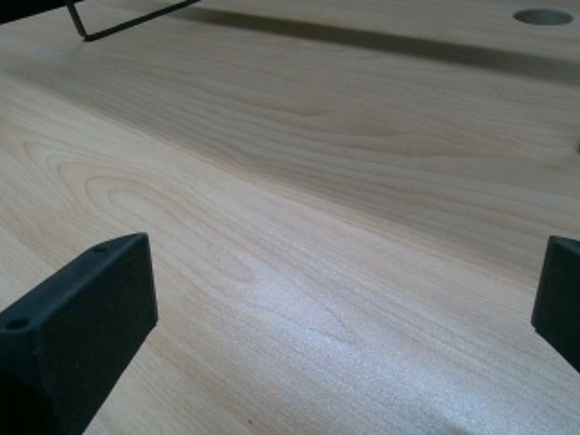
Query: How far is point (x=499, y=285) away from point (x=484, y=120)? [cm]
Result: Measured in 3D, the distance from point (x=499, y=285) to point (x=484, y=120) is 17.0 centimeters.
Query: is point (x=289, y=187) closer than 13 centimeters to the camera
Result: nope
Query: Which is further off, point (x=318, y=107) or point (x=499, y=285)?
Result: Comparing point (x=499, y=285) and point (x=318, y=107), the more distant object is point (x=318, y=107).
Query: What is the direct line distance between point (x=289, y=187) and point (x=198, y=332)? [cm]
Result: Measured point to point, point (x=289, y=187) and point (x=198, y=332) are 11.8 centimeters apart.
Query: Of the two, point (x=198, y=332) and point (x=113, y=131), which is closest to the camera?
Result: The nearer to the camera, of point (x=198, y=332) and point (x=113, y=131), is point (x=198, y=332).
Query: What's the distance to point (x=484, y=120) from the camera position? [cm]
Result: The distance between the lens and point (x=484, y=120) is 31.3 centimeters.
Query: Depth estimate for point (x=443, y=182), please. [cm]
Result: The camera is separated from point (x=443, y=182) by 26.2 centimeters.
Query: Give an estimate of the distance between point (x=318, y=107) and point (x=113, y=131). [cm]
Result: The distance separating point (x=318, y=107) and point (x=113, y=131) is roughly 18.3 centimeters.
